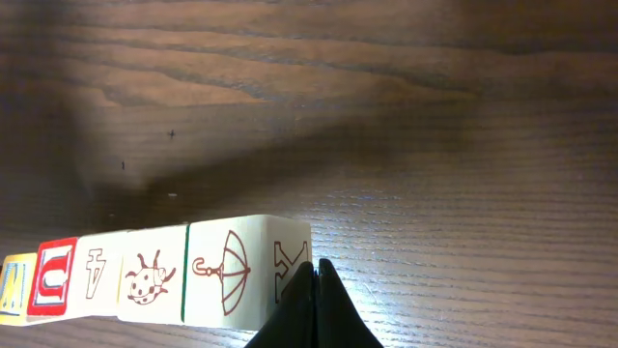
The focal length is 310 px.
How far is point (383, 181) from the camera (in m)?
0.158
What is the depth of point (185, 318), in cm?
8.5
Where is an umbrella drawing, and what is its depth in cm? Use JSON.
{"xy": [233, 271], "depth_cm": 8.3}
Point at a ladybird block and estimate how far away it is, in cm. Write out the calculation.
Pixel: (153, 259)
Opposite edges: (149, 322), (153, 229)
Size in pixels = √((153 − 149)² + (322 − 229)²) = 93 px
Actual size ≈ 2.7 cm
Depth = focal length × actual size / size in pixels = 310 × 2.7 / 93 = 9.0 cm
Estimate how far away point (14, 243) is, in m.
0.204
